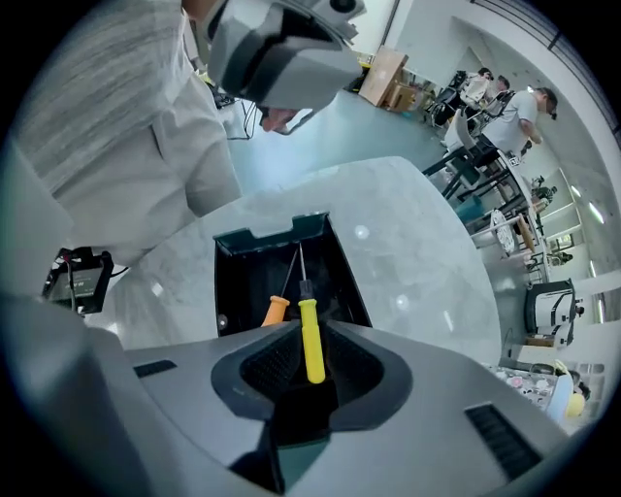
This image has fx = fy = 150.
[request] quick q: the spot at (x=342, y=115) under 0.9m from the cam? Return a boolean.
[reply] false
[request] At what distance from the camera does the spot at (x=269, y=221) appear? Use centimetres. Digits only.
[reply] 21.6
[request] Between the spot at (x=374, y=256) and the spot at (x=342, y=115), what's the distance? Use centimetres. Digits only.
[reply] 210.3
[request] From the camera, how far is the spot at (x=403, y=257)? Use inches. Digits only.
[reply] 8.6
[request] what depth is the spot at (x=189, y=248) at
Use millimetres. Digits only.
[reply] 192
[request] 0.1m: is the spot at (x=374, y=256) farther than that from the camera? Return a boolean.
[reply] true
